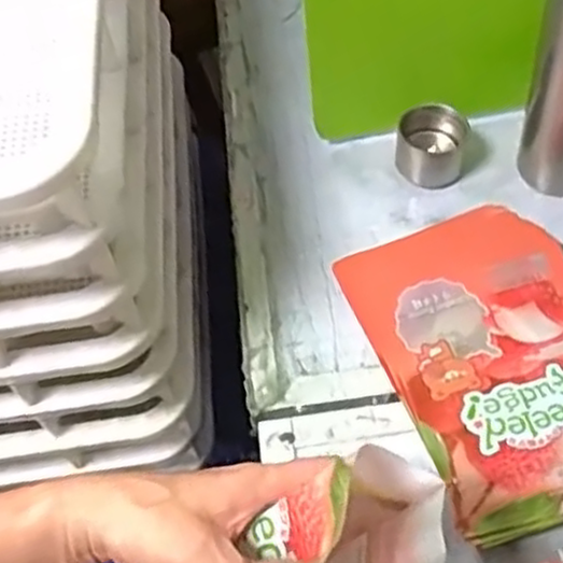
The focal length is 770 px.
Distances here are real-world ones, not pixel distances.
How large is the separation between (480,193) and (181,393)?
0.322 meters

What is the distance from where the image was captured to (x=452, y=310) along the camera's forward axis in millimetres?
611

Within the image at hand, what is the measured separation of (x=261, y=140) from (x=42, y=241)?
0.348 meters

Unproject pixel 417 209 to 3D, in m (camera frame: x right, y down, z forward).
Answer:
(0.123, -0.065, 0.695)

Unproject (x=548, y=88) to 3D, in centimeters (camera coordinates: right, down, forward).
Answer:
(21.5, -15.5, 61.5)

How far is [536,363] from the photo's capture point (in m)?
0.570

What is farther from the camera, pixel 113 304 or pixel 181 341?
pixel 181 341

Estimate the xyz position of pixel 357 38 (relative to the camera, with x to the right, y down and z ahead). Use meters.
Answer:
(0.070, -0.222, 0.702)

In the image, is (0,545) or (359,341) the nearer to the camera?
(0,545)

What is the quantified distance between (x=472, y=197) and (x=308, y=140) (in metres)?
0.163

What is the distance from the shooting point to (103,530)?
385 millimetres

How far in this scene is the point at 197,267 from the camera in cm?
79.4

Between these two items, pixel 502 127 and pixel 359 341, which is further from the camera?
pixel 502 127

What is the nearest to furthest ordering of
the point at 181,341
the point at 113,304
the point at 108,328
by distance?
the point at 113,304 → the point at 108,328 → the point at 181,341

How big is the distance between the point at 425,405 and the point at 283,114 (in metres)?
0.347

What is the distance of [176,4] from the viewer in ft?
3.342

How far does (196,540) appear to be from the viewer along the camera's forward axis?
1.216 feet

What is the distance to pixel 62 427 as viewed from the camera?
2.158 ft

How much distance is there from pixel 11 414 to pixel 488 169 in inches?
18.10

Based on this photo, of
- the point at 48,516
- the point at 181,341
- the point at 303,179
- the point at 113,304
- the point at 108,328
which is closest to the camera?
the point at 48,516

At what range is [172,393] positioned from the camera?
0.659m

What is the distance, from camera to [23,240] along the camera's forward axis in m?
0.465

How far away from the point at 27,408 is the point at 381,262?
0.307 meters
